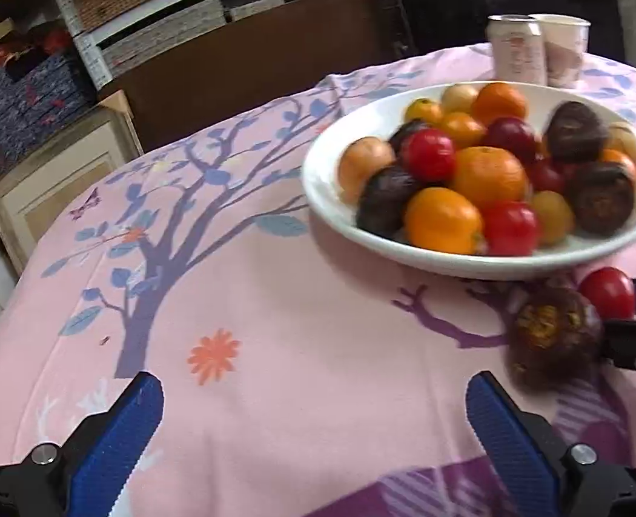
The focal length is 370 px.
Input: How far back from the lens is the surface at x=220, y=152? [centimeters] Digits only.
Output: 42.9
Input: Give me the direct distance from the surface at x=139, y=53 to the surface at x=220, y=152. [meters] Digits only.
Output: 0.837
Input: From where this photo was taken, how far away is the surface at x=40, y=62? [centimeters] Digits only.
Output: 91.1
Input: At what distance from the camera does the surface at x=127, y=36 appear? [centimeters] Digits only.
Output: 89.2
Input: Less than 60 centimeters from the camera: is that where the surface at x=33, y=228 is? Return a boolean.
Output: False
